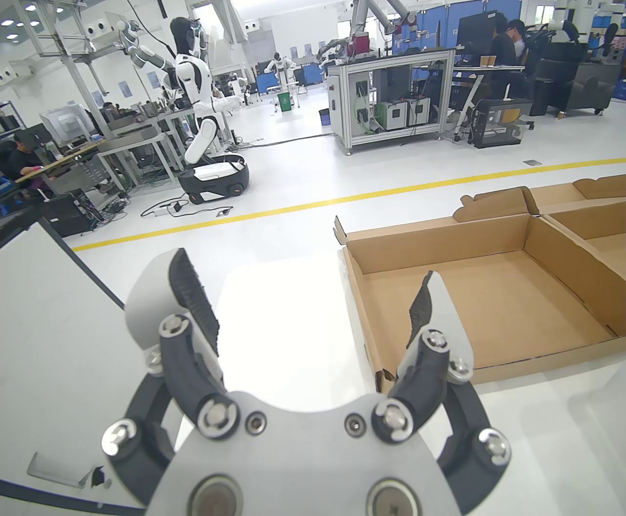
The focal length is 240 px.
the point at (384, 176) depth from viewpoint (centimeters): 223.8
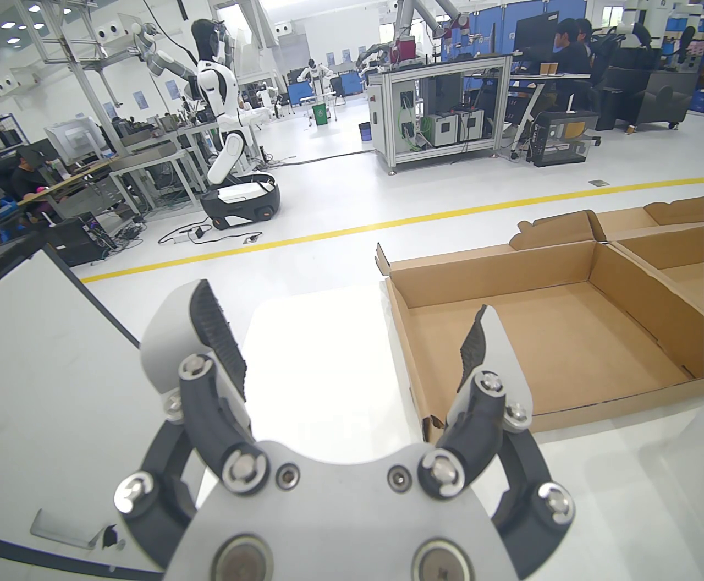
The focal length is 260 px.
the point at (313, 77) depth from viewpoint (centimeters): 541.9
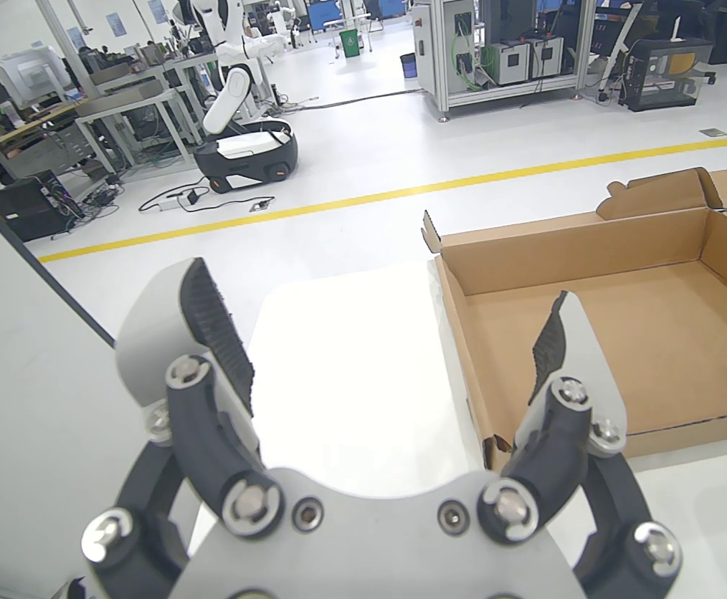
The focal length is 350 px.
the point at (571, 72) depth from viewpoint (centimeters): 254.2
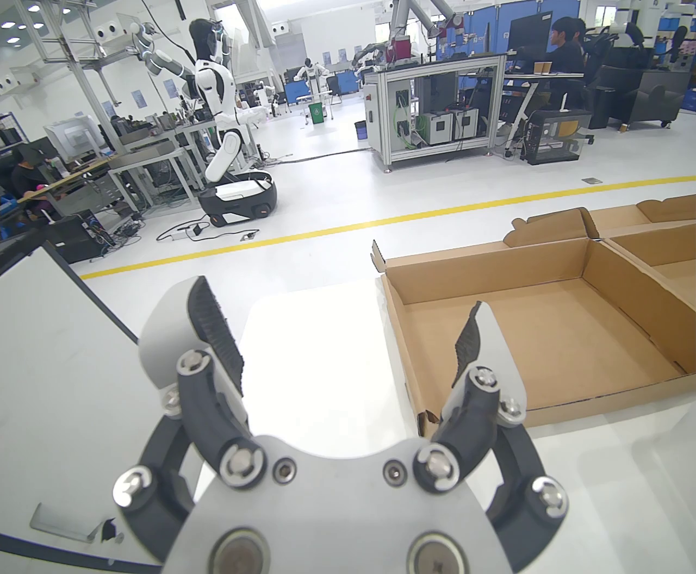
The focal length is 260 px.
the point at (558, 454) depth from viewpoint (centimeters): 23.1
